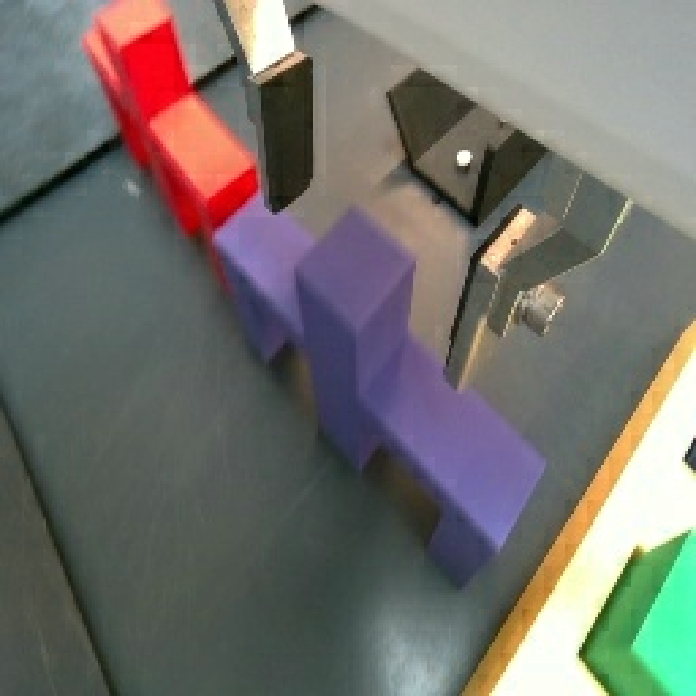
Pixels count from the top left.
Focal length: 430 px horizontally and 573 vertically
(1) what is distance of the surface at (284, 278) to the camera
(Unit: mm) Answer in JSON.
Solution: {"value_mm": 186}
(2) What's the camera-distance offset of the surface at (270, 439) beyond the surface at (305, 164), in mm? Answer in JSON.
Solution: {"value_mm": 87}
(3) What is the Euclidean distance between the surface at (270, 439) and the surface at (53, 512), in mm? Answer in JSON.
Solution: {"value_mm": 114}
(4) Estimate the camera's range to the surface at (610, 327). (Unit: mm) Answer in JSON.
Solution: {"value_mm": 249}
